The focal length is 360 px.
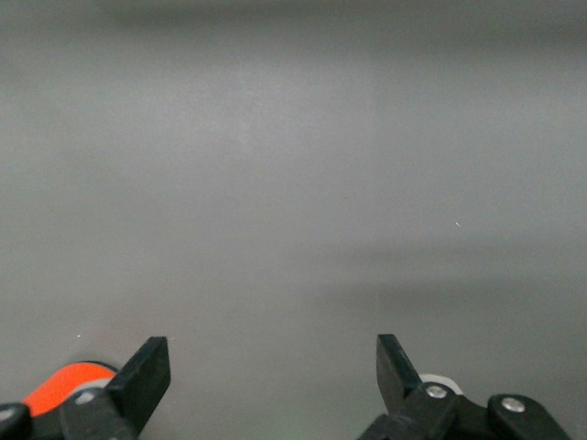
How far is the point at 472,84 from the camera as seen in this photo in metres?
0.551

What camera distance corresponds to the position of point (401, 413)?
9.6 centimetres

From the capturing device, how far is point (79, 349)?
691 millimetres

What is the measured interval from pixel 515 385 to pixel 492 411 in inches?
26.91

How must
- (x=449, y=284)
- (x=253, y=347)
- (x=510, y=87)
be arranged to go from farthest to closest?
(x=253, y=347)
(x=449, y=284)
(x=510, y=87)

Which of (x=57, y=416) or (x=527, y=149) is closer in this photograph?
(x=57, y=416)

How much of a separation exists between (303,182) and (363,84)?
18.3 cm

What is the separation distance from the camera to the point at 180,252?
63.9 centimetres

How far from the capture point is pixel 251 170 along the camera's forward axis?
602mm

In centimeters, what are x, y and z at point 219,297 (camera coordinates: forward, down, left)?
(64.9, 13.4, 14.0)

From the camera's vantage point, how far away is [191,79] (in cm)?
58.2

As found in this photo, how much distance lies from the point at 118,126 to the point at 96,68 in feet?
0.329

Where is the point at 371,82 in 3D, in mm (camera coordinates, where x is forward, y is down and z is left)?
(562, -225, -118)

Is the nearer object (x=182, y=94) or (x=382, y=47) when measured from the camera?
(x=382, y=47)

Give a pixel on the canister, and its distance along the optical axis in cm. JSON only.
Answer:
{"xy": [63, 386], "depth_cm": 62.4}

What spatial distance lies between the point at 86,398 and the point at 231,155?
52.4cm

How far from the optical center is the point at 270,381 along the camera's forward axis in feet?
2.209

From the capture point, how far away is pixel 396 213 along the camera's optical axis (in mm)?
597
